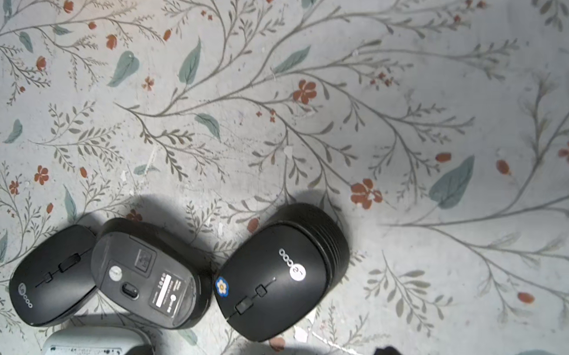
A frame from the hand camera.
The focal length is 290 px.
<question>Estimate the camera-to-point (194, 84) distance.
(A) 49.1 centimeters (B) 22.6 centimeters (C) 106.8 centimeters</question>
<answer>B</answer>
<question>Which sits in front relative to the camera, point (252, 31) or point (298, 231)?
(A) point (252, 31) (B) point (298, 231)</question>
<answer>B</answer>
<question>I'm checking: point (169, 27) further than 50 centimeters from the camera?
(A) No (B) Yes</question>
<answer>A</answer>
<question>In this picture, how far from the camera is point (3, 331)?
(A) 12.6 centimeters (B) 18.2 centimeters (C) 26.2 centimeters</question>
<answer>C</answer>
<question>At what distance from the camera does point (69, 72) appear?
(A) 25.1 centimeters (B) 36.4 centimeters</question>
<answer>A</answer>
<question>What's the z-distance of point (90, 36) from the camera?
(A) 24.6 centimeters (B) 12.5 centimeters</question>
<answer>A</answer>
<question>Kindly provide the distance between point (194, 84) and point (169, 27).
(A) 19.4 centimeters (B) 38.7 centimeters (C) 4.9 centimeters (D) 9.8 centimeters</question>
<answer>C</answer>
